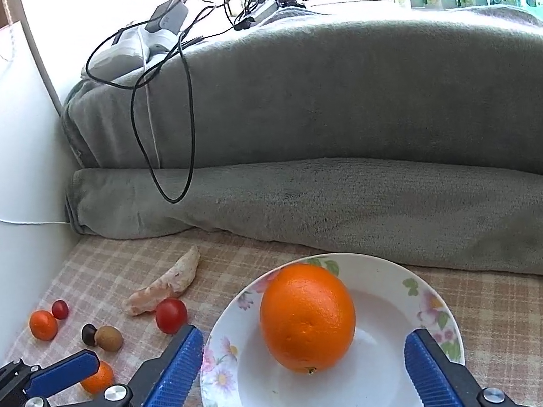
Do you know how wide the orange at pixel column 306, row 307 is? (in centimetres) about 6.2 cm
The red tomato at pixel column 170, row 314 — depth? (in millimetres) about 258 mm
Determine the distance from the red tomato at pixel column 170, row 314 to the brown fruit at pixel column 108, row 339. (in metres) about 0.080 m
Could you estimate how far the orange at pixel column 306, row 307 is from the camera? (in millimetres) about 187 mm
